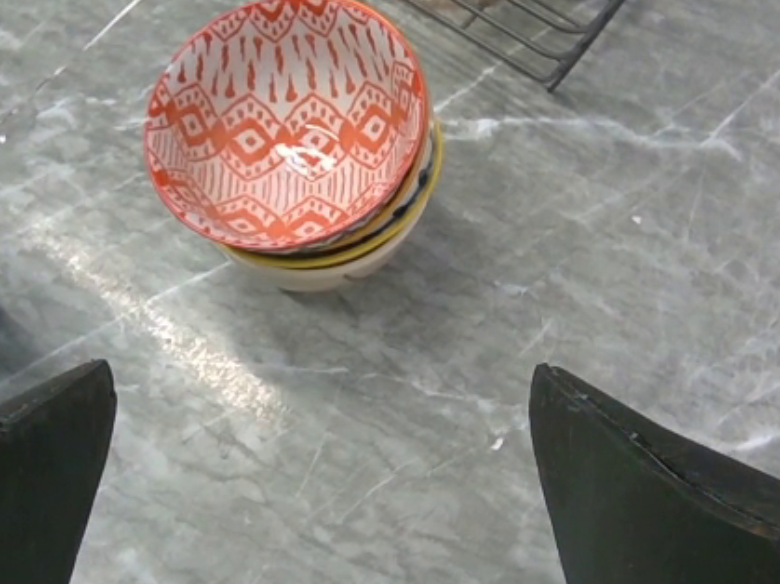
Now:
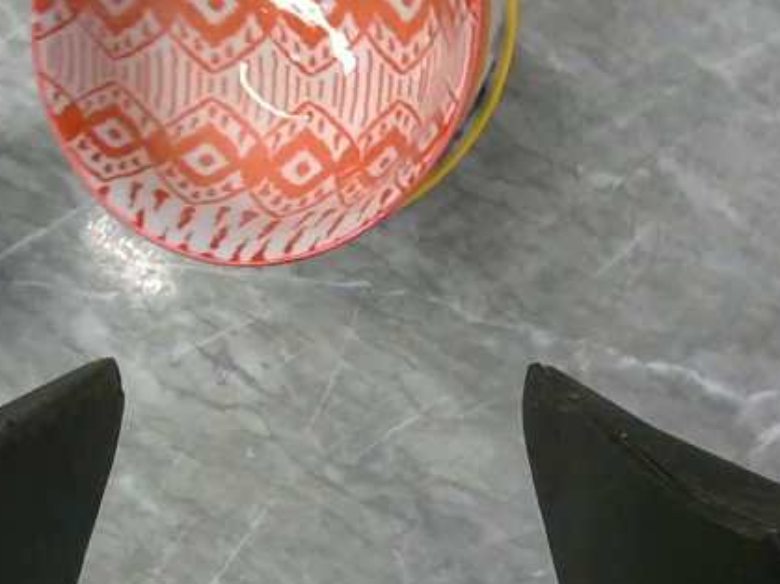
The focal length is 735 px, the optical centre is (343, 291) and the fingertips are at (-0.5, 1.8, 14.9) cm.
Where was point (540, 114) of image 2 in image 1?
[463, 248]
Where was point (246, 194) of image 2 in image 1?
[271, 242]
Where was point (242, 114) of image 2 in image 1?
[266, 204]
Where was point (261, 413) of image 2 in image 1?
[258, 482]
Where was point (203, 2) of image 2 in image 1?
[243, 140]
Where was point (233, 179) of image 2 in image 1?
[261, 235]
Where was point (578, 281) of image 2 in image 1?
[507, 361]
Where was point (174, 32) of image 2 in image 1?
[222, 155]
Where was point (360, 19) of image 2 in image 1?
[344, 146]
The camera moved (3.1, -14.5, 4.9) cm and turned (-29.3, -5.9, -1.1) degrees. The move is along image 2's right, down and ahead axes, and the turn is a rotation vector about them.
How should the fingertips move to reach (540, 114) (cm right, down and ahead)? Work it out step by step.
Same point in image 1: (463, 248)
Lens distortion: small
Without the rotation = (463, 248) rotated by (29.3, 5.9, 1.1) degrees = (580, -183)
Shift in y = -183 - 114 = -297 px
Pixels from centre = -183 - 291 = -474 px
Depth = (focal length * move down - pixels from centre * move ahead) / shift = (735 * (-14.5) - (-474) * 4.9) / (-297) = (-10657.5 - (-2322.6)) / (-297) = -8334.9 / (-297) = 28.1 cm
Right of the camera = (x - centre x) * depth / focal length = (540 - 343) * 28.1 / 735 = 7.5 cm
Down from the camera = (y - centre y) * depth / focal length = (114 - 291) * 28.1 / 735 = -6.8 cm
From the fingertips = (right, down, depth) - fingertips = (7.5, -6.8, 28.1) - (-0.5, 1.8, 14.9) = (8.0, -8.6, 13.2) cm
If I closed now, would that point be between the fingertips? no
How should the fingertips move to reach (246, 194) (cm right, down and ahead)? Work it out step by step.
Same point in image 1: (271, 242)
Lens distortion: small
Without the rotation = (271, 242) rotated by (29.3, 5.9, 1.1) degrees = (348, -188)
Shift in y = -188 - 194 = -382 px
Pixels from centre = -188 - 291 = -479 px
Depth = (focal length * move down - pixels from centre * move ahead) / shift = (735 * (-14.5) - (-479) * 4.9) / (-382) = (-10657.5 - (-2347.1)) / (-382) = -8310.4 / (-382) = 21.8 cm
Right of the camera = (x - centre x) * depth / focal length = (246 - 343) * 21.8 / 735 = -2.9 cm
Down from the camera = (y - centre y) * depth / focal length = (194 - 291) * 21.8 / 735 = -2.9 cm
From the fingertips = (right, down, depth) - fingertips = (-2.9, -2.9, 21.8) - (-0.5, 1.8, 14.9) = (-2.4, -4.7, 6.9) cm
If I closed now, would that point be between the fingertips? no
